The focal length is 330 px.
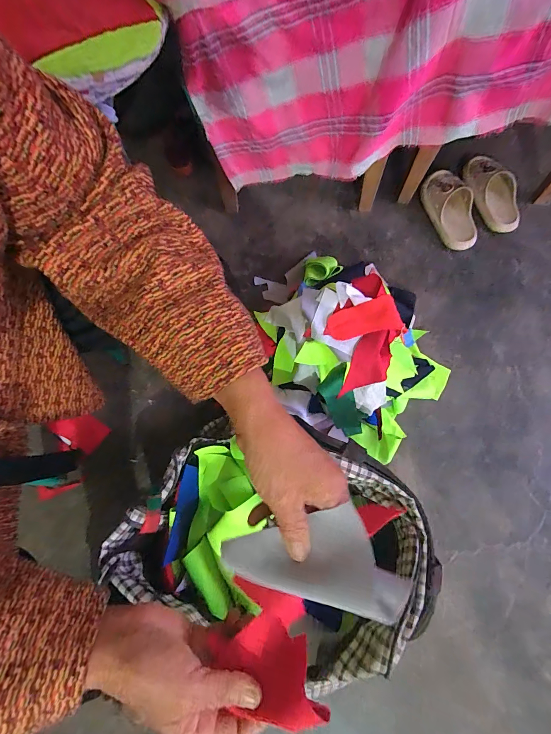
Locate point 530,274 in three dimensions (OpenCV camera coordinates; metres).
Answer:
(0.608, -0.221, 0.789)

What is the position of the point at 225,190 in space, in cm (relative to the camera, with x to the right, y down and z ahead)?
(-13.4, -47.2, 88.3)

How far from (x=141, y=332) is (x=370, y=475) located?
0.40 metres

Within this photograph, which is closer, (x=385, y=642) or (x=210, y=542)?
(x=385, y=642)

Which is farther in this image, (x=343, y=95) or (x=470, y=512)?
(x=470, y=512)

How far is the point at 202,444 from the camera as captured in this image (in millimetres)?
562

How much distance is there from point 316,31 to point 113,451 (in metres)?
0.84

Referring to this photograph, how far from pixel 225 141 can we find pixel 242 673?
81.6 cm

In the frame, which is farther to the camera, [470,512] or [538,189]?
[538,189]

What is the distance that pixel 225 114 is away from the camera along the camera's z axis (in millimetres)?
608

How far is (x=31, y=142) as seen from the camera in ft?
0.62

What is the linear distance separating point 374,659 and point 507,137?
110.5 centimetres

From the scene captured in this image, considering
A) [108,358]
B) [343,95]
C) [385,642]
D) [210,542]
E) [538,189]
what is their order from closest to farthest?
[385,642] → [210,542] → [343,95] → [108,358] → [538,189]

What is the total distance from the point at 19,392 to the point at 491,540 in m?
0.81

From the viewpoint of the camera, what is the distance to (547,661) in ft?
1.88

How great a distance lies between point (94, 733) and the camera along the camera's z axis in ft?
1.89

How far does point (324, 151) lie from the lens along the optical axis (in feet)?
2.17

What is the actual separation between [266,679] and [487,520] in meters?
0.59

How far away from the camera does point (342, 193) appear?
874mm

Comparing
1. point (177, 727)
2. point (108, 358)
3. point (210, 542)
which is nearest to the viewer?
point (177, 727)

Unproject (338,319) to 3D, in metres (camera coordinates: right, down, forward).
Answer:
(0.115, -0.087, 0.599)

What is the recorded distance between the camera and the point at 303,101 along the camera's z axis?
59.8 cm

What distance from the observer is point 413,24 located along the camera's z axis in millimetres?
441
